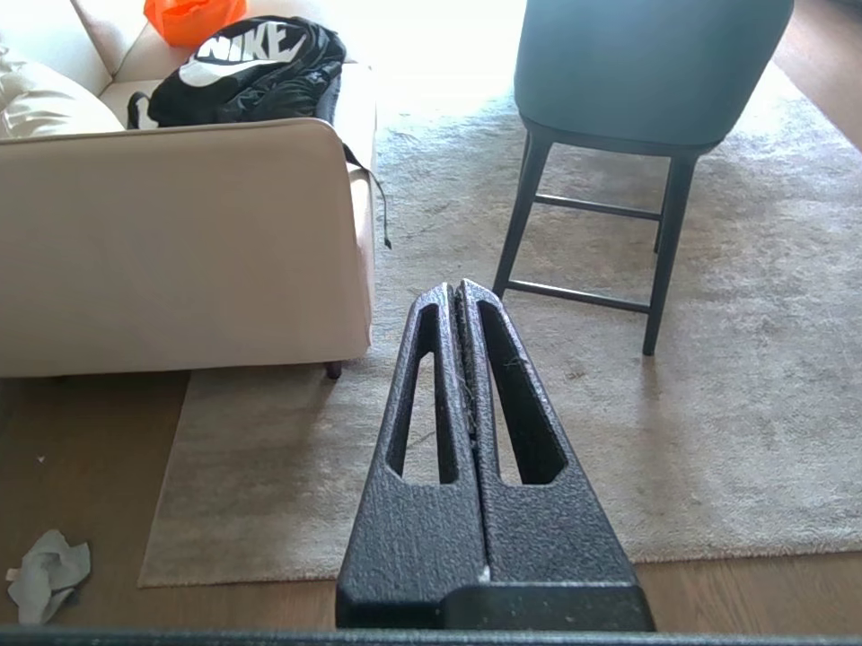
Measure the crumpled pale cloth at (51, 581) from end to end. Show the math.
Real span ≈ 11.0 cm
Edge pixels: (23, 557), (69, 596)
Span in pixels = √((69 - 23)² + (596 - 557)²) = 60 px
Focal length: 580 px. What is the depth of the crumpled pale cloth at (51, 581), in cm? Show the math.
Depth = focal length × real span / span in pixels = 580 × 11.0 / 60 = 106.3 cm
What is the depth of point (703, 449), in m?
1.167
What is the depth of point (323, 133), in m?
0.805
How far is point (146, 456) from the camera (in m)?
1.218
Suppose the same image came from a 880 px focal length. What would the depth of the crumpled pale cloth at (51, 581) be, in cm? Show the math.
Depth = focal length × real span / span in pixels = 880 × 11.0 / 60 = 161.3 cm
